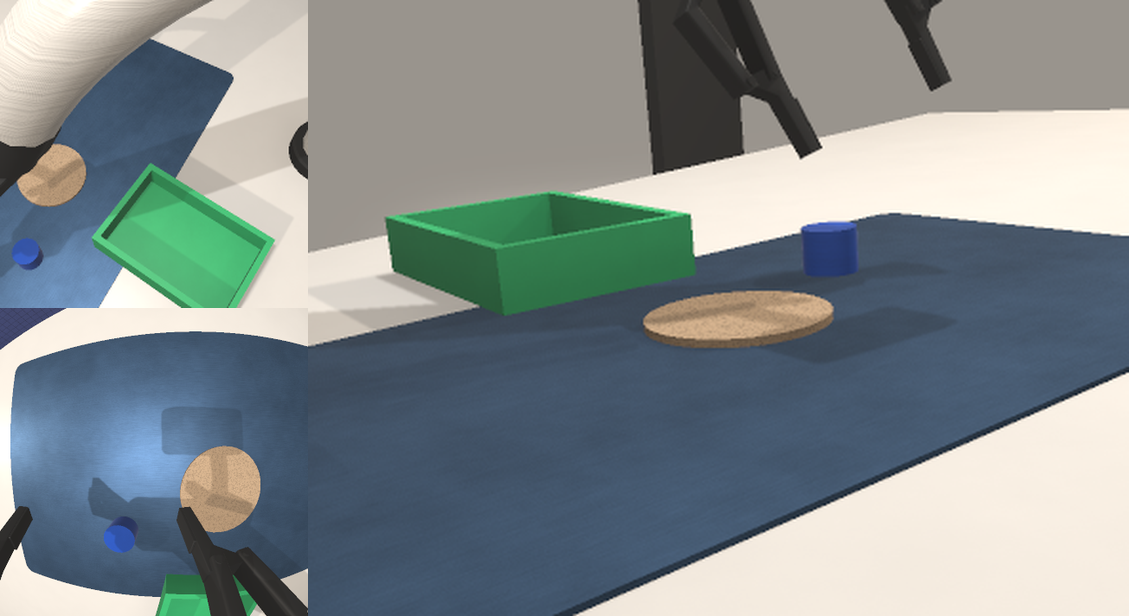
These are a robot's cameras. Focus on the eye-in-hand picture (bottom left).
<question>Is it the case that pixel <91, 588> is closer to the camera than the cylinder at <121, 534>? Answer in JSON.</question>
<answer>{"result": false}</answer>
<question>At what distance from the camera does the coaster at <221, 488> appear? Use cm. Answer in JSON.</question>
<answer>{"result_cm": 17.3}</answer>
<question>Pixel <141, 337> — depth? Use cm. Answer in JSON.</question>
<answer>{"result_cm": 17.0}</answer>
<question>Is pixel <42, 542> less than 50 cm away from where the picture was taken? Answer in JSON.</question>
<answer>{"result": true}</answer>
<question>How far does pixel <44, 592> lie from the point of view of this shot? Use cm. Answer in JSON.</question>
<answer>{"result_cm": 20.3}</answer>
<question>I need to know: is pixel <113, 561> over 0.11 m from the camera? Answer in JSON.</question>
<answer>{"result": true}</answer>
